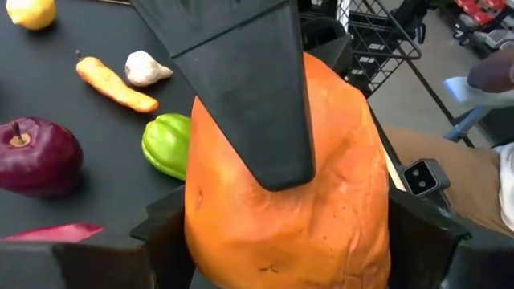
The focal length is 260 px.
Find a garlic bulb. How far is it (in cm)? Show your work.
Pixel: (146, 67)
Endpoints: (135, 85), (154, 59)
Apparent size = sqrt((154 - 135)^2 + (85 - 59)^2) = 32 px
True size: about 4.7 cm
Depth = focal length * true size / apparent size = 260 * 4.7 / 32 = 38.2 cm
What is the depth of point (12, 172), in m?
0.211
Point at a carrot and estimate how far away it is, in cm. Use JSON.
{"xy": [116, 83], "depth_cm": 33.9}
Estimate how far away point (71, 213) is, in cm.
26.5
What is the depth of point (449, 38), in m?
2.876
